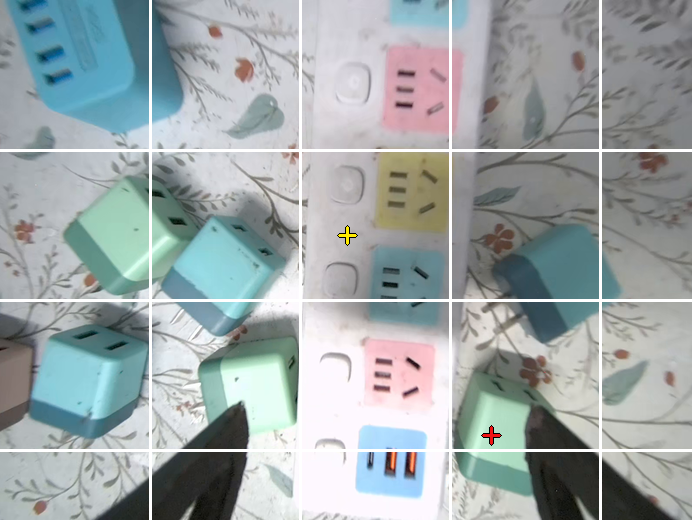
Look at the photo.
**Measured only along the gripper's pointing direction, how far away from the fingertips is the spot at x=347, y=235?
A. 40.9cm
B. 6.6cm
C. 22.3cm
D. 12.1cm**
B

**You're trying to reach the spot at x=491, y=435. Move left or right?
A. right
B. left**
A

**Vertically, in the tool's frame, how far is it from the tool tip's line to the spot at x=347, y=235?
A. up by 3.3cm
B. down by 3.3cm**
A

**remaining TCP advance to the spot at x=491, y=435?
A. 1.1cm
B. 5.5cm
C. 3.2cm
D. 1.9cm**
C

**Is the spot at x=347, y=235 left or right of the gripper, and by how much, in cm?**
Left by 1.7cm

